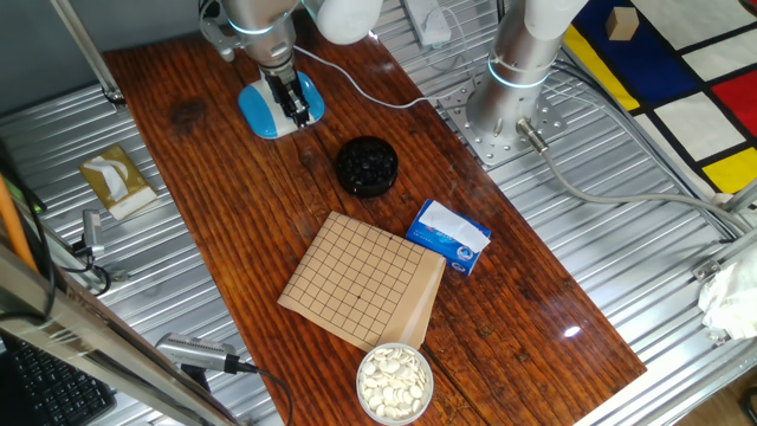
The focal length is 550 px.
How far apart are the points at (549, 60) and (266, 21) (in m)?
0.526
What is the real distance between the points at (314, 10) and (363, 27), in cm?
7.7
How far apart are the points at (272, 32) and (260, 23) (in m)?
0.035
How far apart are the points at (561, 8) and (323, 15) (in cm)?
40.6
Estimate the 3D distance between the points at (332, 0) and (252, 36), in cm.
19.5
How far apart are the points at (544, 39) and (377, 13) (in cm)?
33.7
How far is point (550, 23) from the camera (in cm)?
93.0
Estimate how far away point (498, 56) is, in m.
1.050
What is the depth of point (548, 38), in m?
0.966
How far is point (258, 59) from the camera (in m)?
0.935
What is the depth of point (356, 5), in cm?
76.9
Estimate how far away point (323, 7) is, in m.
0.772
